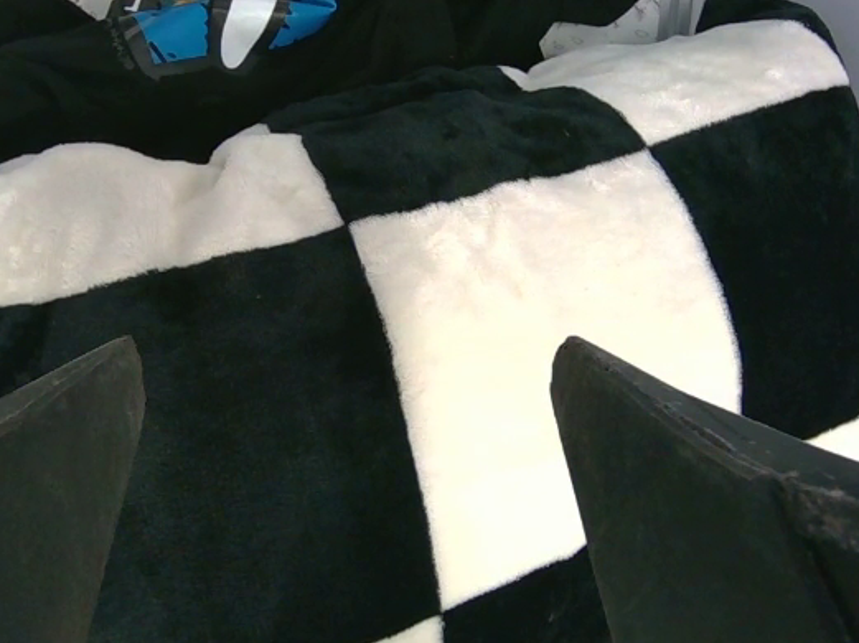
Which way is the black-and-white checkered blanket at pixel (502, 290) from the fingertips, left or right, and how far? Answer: Right 6.1 centimetres
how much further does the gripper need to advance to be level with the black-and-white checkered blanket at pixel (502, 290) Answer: 9.1 centimetres
